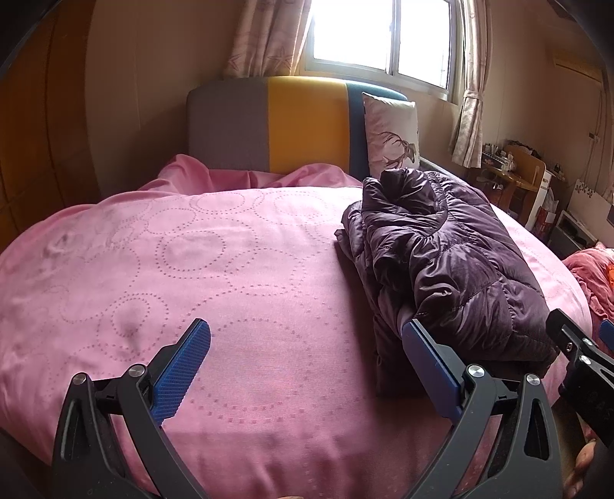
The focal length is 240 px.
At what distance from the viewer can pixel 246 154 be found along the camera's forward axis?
0.918 meters

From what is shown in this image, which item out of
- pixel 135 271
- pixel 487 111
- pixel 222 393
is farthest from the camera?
pixel 487 111

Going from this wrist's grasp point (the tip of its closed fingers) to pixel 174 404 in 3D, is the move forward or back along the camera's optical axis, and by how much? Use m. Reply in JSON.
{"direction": "back", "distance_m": 0.061}

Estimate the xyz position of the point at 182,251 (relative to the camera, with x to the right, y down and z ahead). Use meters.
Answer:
(-0.176, -0.011, 0.308)

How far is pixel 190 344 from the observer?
0.303 feet

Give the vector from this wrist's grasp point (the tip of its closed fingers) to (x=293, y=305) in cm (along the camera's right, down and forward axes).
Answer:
(-1.3, 1.2, 11.3)

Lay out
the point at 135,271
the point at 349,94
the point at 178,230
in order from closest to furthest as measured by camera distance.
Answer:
1. the point at 135,271
2. the point at 178,230
3. the point at 349,94

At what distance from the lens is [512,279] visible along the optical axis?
0.152m

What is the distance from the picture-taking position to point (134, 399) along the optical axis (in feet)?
0.166

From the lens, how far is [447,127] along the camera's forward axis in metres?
1.300

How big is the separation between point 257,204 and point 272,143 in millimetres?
630

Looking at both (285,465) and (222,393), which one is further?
(222,393)

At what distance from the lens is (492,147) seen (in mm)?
1383

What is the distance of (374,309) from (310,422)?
108mm

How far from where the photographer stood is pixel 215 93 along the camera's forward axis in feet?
2.592

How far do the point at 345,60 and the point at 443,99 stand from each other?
2.581 feet

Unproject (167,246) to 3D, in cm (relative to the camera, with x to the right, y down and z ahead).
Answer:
(-21.0, -2.0, 31.7)

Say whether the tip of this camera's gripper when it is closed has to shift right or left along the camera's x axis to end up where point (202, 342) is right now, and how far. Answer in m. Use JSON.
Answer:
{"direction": "left", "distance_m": 0.051}

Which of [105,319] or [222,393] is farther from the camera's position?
[105,319]

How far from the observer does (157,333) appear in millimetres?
197

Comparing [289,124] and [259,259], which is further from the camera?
[289,124]

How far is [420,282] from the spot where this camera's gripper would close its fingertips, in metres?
0.074

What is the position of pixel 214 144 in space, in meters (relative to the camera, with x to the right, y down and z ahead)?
(-0.387, -0.482, 0.866)

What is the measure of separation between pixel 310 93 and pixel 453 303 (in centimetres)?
107.2

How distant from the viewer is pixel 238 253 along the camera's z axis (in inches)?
12.32

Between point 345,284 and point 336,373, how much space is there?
11.6 cm

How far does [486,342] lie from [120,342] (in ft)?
1.031
